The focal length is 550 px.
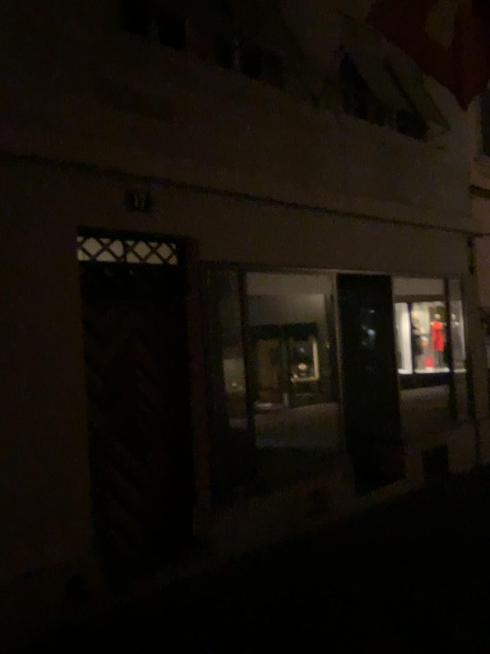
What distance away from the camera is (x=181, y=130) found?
4121 mm

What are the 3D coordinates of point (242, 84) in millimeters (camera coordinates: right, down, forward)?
(-12, -1986, 4645)

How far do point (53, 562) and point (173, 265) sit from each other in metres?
2.23

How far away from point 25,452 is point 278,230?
9.01ft

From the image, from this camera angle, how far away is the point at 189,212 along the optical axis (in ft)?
13.7

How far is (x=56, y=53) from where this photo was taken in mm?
3463

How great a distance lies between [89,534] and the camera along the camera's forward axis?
139 inches

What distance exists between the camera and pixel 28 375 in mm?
3262

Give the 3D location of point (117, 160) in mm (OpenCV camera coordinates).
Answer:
(-839, -1052, 3648)

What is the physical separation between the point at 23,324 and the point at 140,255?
1.18m

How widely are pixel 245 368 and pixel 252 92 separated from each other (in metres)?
2.37

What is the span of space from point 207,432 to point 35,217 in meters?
1.99

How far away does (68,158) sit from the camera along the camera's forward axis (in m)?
3.43

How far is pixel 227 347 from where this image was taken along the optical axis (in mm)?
4391

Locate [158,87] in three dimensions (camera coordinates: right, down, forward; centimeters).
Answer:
(-63, -170, 402)

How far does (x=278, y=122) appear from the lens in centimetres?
497

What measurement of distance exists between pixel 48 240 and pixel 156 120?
1.24 metres

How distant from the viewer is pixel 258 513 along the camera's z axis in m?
4.50
